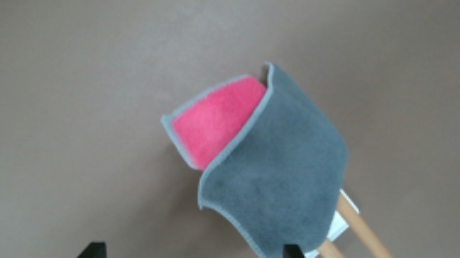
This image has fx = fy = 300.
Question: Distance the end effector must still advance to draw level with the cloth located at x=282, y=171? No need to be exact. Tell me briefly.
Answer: About 76 mm.

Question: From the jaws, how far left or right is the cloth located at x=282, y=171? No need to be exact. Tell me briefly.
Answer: It comes to 64 mm right.

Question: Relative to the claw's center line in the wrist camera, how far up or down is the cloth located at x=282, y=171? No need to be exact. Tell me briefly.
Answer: You need 27 mm up.

